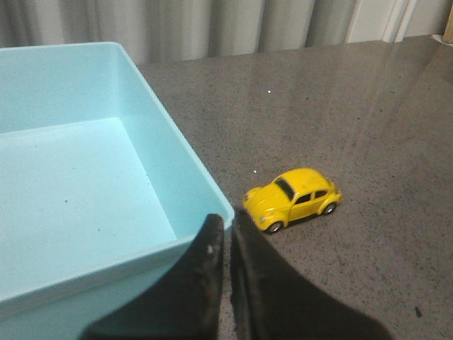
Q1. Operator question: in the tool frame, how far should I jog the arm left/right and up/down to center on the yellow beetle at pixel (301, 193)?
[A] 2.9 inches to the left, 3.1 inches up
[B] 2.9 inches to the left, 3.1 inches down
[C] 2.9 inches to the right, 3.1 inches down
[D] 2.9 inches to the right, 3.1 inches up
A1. C

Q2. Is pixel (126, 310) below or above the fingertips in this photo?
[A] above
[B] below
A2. B

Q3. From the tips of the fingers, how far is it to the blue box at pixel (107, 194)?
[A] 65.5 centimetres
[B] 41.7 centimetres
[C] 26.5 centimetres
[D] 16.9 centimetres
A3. C

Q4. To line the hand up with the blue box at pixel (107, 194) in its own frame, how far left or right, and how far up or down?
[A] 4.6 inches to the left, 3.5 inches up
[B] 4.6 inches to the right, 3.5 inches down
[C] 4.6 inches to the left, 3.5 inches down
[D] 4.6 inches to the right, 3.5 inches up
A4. C

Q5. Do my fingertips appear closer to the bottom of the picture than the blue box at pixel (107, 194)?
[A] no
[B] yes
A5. B

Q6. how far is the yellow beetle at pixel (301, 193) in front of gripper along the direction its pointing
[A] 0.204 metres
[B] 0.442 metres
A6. A

